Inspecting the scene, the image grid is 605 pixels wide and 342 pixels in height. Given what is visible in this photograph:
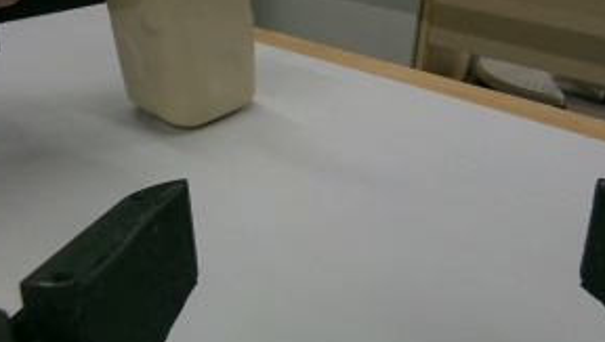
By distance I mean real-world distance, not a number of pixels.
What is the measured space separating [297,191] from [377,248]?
0.221ft

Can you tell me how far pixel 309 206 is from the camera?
0.271 m

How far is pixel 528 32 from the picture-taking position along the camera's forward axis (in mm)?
1301

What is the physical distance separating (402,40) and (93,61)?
4.082 feet

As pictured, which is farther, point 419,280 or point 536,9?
point 536,9

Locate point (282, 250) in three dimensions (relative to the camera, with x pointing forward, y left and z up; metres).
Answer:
(0.241, 0.010, -0.042)

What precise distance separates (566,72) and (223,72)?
50.86 inches

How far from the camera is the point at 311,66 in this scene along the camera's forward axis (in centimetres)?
46.4

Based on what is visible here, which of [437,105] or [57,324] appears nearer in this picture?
[57,324]

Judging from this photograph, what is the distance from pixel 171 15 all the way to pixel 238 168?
0.105 m

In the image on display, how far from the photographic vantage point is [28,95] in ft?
1.302

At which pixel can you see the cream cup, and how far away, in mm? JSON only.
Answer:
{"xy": [183, 36], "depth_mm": 306}

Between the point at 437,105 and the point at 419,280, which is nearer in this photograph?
the point at 419,280

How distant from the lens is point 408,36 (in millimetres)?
1508

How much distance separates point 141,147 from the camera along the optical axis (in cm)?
32.7

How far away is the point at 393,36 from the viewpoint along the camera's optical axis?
1.540m

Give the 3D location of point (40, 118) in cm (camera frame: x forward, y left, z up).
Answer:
(36.2, 19.4, 3.9)

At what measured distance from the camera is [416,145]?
33.4 cm
